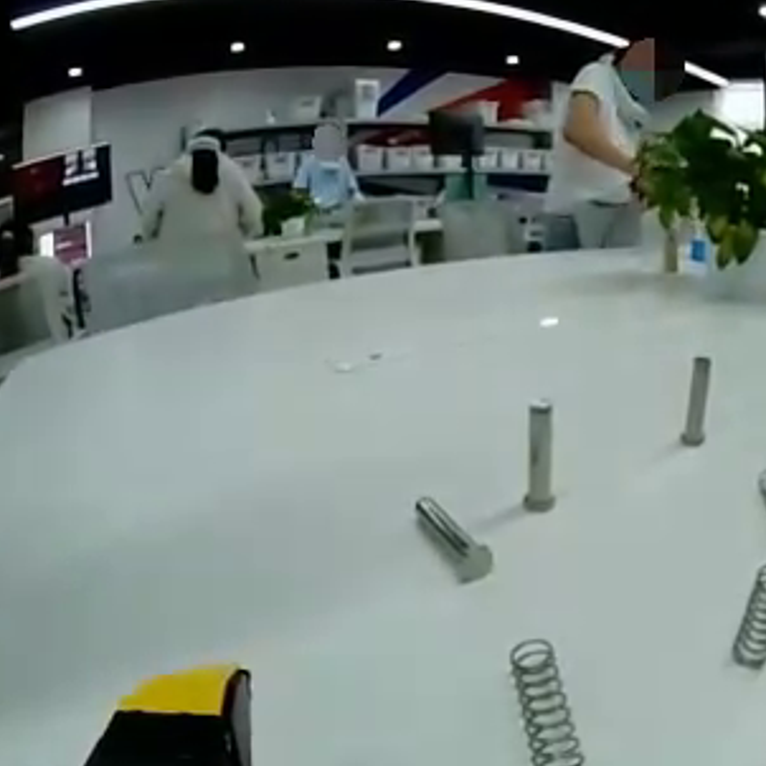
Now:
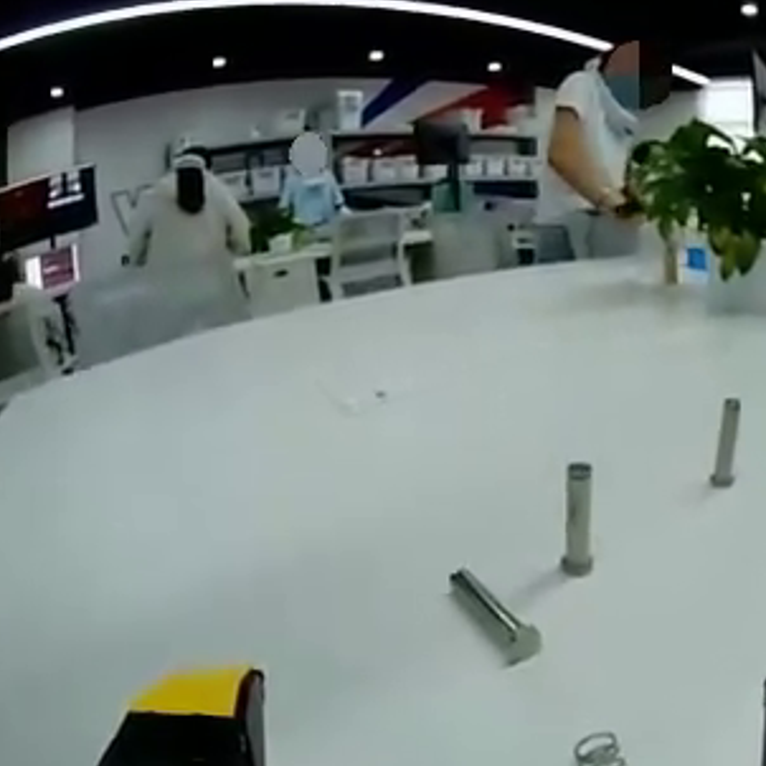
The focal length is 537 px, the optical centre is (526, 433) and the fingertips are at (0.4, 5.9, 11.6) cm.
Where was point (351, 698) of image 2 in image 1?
[309, 610]
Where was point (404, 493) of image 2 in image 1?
[384, 439]
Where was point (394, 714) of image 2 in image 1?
[347, 622]
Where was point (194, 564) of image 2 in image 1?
[180, 501]
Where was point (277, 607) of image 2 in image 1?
[251, 538]
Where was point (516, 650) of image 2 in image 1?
[467, 568]
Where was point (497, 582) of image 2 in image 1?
[457, 512]
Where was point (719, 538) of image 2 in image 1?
[685, 491]
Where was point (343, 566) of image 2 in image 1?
[318, 500]
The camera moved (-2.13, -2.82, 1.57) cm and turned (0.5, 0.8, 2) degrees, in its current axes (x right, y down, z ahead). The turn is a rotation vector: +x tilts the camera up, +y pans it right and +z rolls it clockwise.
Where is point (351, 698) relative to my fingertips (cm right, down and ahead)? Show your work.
In image 1: (309, 610)
Lens distortion: too large to triangulate
Depth by eye: about 19.0 cm
Right of the camera: about -7.1 cm
Down from the camera: about 10.7 cm
Offset = (right, down, depth) - fingertips = (-7.1, 10.7, 19.0) - (0.4, 5.9, 11.6) = (-7.5, 4.8, 7.4) cm
Would closing now pinch that exact spot? no
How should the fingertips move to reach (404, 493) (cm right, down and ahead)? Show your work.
In image 1: (384, 439)
Lens distortion: small
Without the rotation = (384, 439) rotated by (-0.5, -0.8, -2) degrees = (376, 449)
Parallax in y = 449 - 493 = -44 px
Pixels from centre = 449 - 433 = 16 px
Depth = (focal length * move down - pixels from centre * move ahead) / parallax = (537 * (-2.82) - 16 * 1.57) / (-44) = (-1514.34 - 25.12) / (-44) = -1539.46 / (-44) = 35.0 cm
Right of the camera: about -8.1 cm
Down from the camera: about 4.0 cm
Offset = (right, down, depth) - fingertips = (-8.1, 4.0, 35.0) - (0.4, 5.9, 11.6) = (-8.5, -1.9, 23.4) cm
Would closing now pinch that exact spot? no
